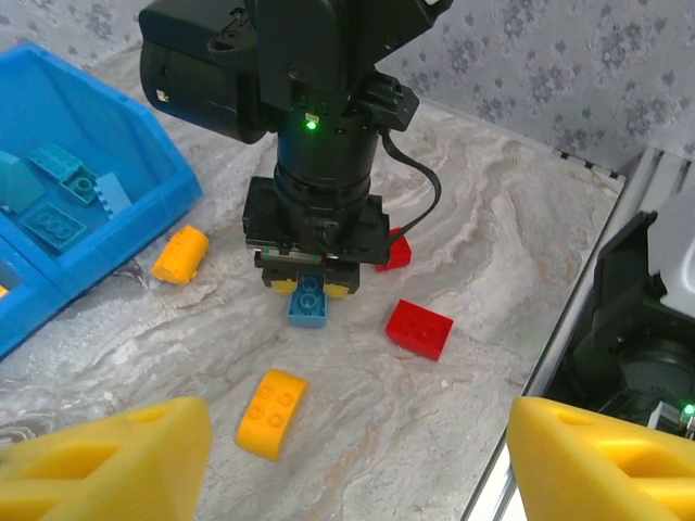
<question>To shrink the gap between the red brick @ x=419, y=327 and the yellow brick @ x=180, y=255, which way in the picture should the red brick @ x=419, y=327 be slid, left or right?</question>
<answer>left</answer>
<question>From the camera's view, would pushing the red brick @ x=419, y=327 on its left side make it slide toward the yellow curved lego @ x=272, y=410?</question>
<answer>no</answer>
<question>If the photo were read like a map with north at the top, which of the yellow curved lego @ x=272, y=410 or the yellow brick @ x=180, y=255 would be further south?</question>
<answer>the yellow curved lego</answer>
